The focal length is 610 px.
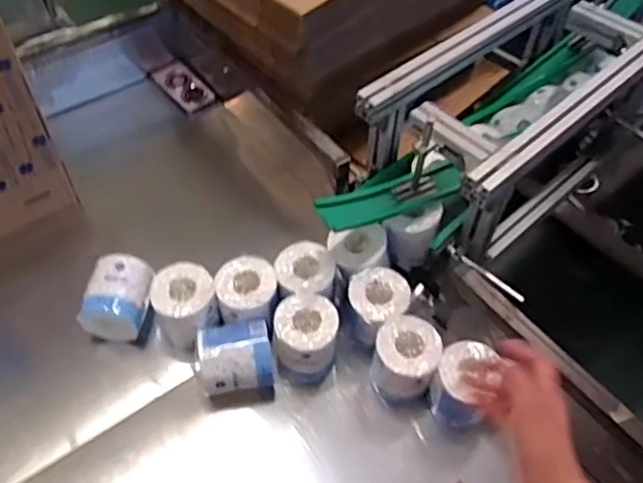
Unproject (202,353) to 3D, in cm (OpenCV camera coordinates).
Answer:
(-17.5, 16.6, 90.1)

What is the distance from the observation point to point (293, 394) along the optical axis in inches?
38.93

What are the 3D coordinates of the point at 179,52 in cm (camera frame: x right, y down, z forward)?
(-34.0, -45.3, 146.7)

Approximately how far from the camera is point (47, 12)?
236.7 centimetres

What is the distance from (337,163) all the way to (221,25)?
0.451m

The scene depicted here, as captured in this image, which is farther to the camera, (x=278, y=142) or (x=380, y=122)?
(x=278, y=142)

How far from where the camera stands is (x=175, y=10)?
138.2 cm

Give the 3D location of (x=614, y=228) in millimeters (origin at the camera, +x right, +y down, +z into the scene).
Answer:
(1142, -50, 2376)

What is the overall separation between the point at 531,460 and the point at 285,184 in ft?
2.799

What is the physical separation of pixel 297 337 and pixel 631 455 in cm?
48.3

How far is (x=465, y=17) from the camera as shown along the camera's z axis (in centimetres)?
153.3

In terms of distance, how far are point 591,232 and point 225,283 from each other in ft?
6.028

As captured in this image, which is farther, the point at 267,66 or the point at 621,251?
the point at 621,251

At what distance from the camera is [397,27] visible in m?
1.313

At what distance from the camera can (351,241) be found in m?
1.021

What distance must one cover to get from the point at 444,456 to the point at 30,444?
637 millimetres

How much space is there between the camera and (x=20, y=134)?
1.038 metres

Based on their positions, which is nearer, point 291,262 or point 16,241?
point 291,262

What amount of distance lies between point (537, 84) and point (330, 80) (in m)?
0.415

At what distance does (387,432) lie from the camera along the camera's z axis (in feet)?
3.129

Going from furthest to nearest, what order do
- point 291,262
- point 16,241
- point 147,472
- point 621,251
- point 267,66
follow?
point 621,251 → point 267,66 → point 16,241 → point 291,262 → point 147,472

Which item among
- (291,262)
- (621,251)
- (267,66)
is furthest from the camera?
(621,251)

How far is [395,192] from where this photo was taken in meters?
1.013
